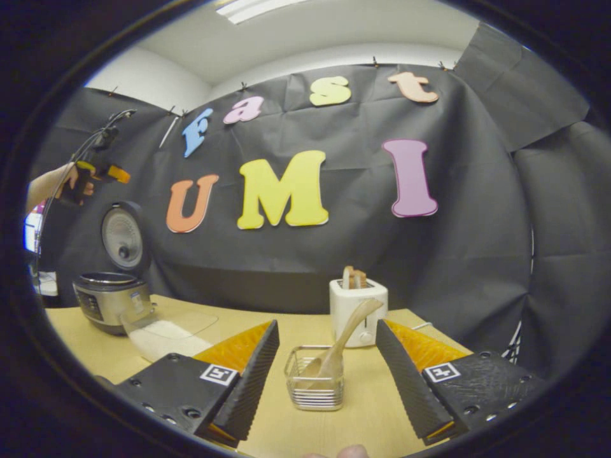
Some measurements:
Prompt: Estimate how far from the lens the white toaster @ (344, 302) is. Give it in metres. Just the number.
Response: 0.41

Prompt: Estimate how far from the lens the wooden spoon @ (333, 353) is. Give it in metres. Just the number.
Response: 0.22

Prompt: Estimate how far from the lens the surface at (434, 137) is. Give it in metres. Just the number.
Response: 0.60

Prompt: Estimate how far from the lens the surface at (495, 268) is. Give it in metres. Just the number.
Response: 0.46

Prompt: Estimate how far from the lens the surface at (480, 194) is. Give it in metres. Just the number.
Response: 0.52

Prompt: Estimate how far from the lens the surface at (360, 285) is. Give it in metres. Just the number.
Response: 0.50

